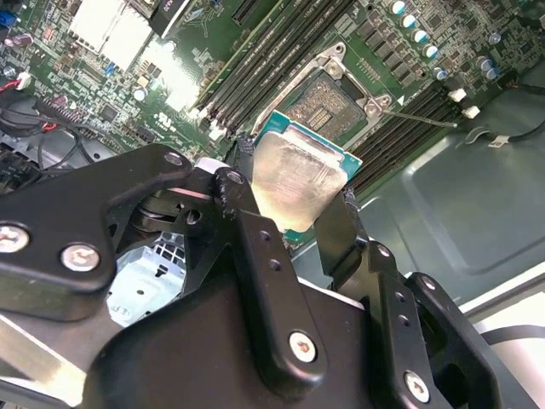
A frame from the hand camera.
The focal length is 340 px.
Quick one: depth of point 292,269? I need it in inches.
Roughly 3.1 in
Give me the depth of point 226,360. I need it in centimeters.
Roughly 6.0 cm
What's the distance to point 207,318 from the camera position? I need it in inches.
Roughly 2.6 in
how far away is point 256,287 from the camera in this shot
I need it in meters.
Roughly 0.070 m
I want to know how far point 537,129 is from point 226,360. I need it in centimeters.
Roughly 26.2 cm
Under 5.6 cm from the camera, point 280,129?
No
